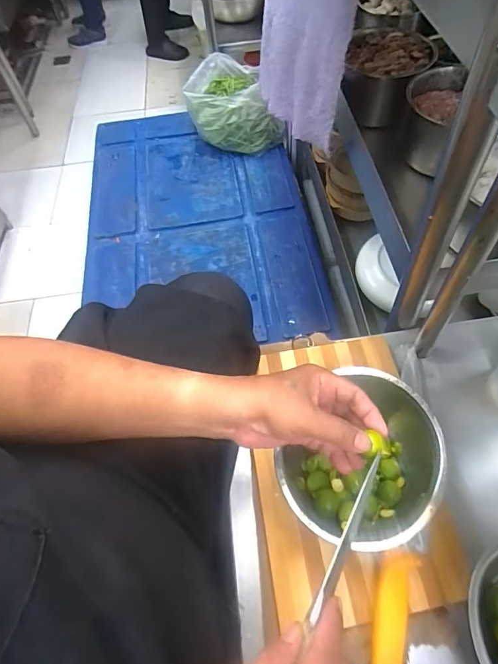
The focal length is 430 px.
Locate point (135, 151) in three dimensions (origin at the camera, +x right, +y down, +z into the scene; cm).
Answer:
(-34.3, -56.6, 126.0)

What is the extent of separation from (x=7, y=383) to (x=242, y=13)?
5.872 ft

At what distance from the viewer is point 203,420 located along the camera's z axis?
0.388 meters

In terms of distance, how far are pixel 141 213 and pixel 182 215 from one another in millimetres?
119

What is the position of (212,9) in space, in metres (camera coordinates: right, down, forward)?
(-0.147, -1.323, 1.583)

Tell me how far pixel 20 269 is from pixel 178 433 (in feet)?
5.763

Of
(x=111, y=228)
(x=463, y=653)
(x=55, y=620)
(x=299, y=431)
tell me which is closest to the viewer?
(x=55, y=620)

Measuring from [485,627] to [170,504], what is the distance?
0.331m

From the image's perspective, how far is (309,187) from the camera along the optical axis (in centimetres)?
127.6

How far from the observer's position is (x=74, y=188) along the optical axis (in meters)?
2.021

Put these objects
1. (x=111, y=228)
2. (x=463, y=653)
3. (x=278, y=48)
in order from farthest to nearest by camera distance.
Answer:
(x=111, y=228) → (x=278, y=48) → (x=463, y=653)

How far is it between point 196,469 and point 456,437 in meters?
0.337

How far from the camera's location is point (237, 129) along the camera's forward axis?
116.6 cm

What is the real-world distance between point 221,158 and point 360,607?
1.110m

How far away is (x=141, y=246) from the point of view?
3.588ft

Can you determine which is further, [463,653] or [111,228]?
[111,228]

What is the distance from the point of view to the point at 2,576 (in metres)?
0.232

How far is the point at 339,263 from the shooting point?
1141 mm

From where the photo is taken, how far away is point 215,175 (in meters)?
1.183

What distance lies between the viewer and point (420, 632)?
0.467 meters

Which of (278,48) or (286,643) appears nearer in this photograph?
(286,643)

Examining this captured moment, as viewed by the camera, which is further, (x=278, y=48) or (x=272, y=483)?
(x=278, y=48)

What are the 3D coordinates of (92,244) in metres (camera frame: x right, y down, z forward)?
(-0.411, -0.246, 1.126)
